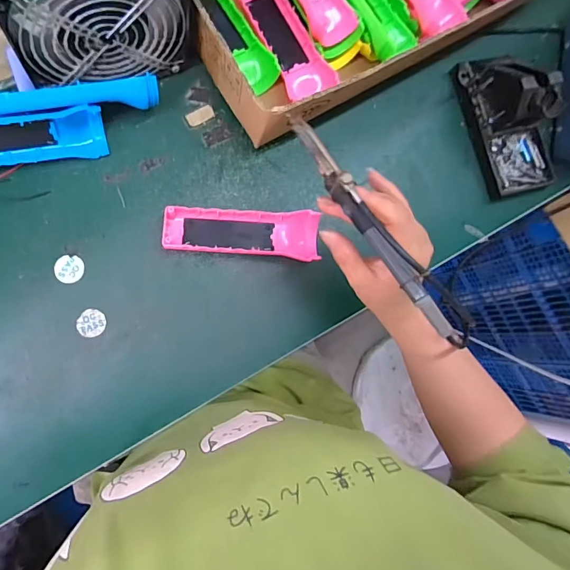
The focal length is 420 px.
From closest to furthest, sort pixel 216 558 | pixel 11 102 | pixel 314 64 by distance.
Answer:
pixel 216 558, pixel 11 102, pixel 314 64

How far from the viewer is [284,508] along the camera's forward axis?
23.1 centimetres

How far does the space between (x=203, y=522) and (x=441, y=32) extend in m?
0.47

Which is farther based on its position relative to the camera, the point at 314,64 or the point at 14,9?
the point at 314,64

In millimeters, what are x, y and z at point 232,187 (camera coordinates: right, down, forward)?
(-58, -103, 434)

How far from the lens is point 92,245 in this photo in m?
0.39

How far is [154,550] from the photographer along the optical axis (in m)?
0.21

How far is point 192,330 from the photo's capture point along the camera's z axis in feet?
1.34

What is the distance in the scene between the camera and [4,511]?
1.125ft

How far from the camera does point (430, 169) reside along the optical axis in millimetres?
493

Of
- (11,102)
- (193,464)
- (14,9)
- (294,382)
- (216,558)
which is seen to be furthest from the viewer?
(294,382)

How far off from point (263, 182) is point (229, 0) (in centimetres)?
18.7

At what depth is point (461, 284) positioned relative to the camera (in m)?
1.15

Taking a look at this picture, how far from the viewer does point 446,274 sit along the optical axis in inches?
46.08

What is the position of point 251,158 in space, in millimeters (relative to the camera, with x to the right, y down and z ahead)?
(-38, -135, 442)

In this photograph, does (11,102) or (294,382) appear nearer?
(11,102)

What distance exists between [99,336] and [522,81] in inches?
19.42

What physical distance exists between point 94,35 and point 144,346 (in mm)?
277

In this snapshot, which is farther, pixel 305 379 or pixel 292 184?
pixel 305 379

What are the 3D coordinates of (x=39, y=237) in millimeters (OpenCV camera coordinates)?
(-239, -47, 380)

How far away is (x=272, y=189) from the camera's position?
44.3 cm

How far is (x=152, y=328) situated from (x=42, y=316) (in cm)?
10.5

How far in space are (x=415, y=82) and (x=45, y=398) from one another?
20.62 inches
